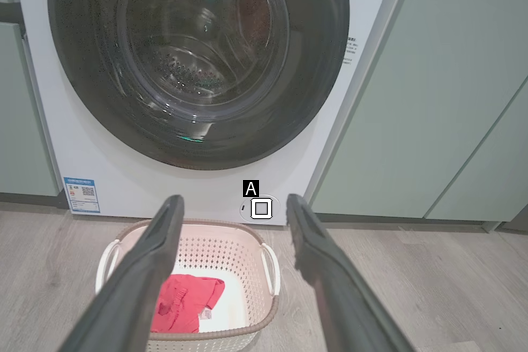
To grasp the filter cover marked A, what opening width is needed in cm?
10.8 centimetres
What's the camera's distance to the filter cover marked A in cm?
72.0 centimetres
